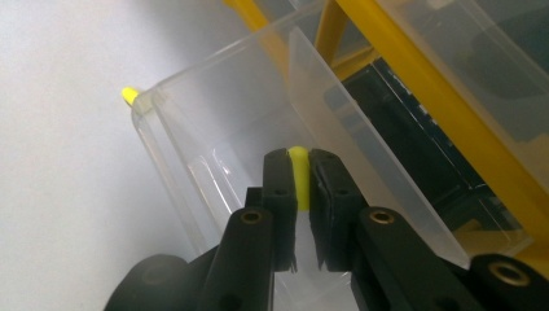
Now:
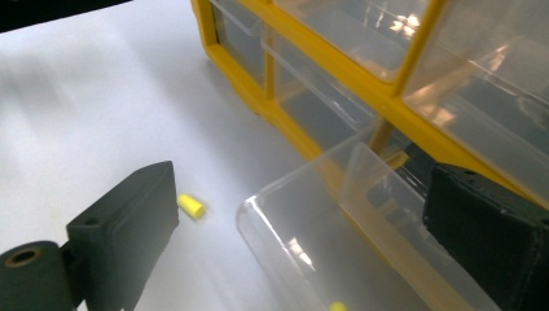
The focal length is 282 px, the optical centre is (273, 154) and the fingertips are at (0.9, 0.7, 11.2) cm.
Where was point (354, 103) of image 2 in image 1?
out of view
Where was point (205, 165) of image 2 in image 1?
[154, 55]
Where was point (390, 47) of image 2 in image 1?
out of view
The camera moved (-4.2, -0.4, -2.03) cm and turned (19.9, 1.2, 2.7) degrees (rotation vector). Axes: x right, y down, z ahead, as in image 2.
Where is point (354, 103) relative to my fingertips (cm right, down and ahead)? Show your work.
Match in image 1: out of view, so can't triangulate
Depth ≈ 16.6 cm
Right of the camera = (x - centre x) * depth / focal length = (354 - 273) * 16.6 / 282 = 4.8 cm
Down from the camera = (y - centre y) * depth / focal length = (103 - 154) * 16.6 / 282 = -3.0 cm
From the fingertips = (right, down, depth) - fingertips = (4.8, -3.0, 16.6) - (0.9, 0.7, 11.2) = (3.9, -3.7, 5.4) cm
Between the fingers? no
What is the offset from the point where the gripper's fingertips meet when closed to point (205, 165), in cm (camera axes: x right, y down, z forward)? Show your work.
Match in image 1: (154, 55)
Lens distortion: small
With the camera's turn undone = (154, 55) rotated by (-19.9, -1.2, -2.7) degrees = (151, 162)
Parallax in x = 151 - 205 = -54 px
Pixels from centre = 151 - 273 = -122 px
Depth = (focal length * move right - pixels from centre * move ahead) / parallax = (282 * (-4.2) - (-122) * (-2.03)) / (-54) = (-1184.4 - 247.66) / (-54) = -1432.06 / (-54) = 26.5 cm
Right of the camera = (x - centre x) * depth / focal length = (205 - 273) * 26.5 / 282 = -6.4 cm
Down from the camera = (y - centre y) * depth / focal length = (165 - 154) * 26.5 / 282 = 1.0 cm
From the fingertips = (right, down, depth) - fingertips = (-6.4, 1.0, 26.5) - (0.9, 0.7, 11.2) = (-7.3, 0.3, 15.3) cm
Between the fingers? no
